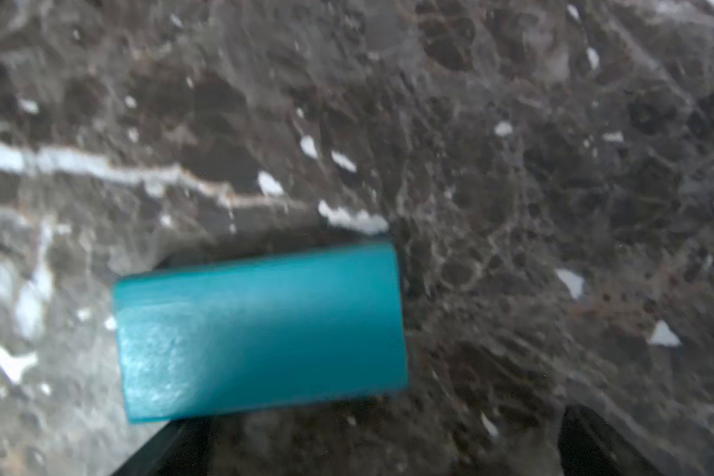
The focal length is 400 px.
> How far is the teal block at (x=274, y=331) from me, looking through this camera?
84 mm
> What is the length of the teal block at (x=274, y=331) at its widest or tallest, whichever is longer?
59 mm
